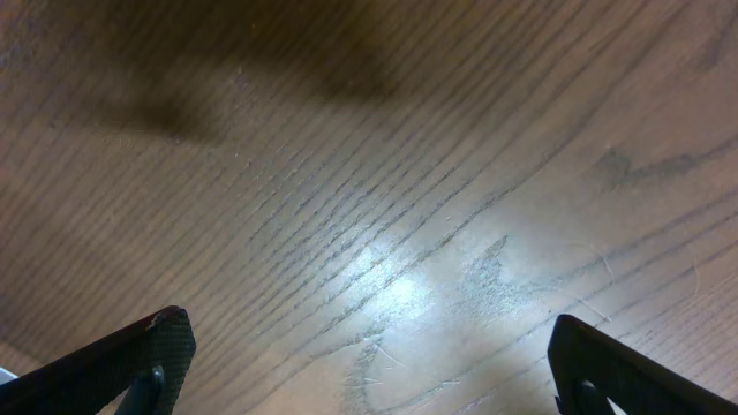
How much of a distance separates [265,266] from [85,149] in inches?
3.23

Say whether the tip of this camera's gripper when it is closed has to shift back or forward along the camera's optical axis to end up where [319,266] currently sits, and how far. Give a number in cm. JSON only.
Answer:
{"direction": "forward", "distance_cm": 6.9}

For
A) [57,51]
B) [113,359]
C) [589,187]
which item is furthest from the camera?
[589,187]

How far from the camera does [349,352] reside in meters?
0.182

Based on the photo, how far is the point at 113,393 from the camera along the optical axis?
0.069 m

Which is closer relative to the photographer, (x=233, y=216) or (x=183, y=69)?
(x=183, y=69)

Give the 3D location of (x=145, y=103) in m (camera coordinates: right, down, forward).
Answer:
(-0.080, -0.038, 0.136)

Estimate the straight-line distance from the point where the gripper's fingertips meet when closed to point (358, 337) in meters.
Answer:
0.089

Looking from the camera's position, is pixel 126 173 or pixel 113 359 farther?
pixel 126 173

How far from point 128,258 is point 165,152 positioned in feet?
0.168

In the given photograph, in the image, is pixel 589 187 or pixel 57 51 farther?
pixel 589 187

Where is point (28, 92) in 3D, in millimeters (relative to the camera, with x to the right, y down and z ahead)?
(-120, -40, 132)

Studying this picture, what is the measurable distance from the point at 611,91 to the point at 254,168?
0.143m

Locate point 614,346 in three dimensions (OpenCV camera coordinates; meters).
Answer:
(0.049, 0.028, 0.074)

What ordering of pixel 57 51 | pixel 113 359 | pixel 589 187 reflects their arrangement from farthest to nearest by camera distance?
pixel 589 187 > pixel 57 51 > pixel 113 359

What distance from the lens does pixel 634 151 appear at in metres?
0.154

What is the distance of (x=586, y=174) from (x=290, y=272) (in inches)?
5.25

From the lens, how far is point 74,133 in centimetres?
13.8

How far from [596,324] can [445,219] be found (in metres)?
0.101

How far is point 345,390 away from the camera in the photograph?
0.625 feet

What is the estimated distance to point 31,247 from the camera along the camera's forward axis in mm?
153

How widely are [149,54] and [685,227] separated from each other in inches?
9.20

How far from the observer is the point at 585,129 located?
0.150 meters

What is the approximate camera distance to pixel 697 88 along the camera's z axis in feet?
0.480

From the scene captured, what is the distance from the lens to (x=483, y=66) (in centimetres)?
13.8

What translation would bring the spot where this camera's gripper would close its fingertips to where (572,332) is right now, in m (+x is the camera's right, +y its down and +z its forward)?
(0.048, -0.006, -0.009)

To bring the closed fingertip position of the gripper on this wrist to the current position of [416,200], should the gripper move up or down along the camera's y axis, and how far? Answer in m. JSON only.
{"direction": "up", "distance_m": 0.037}
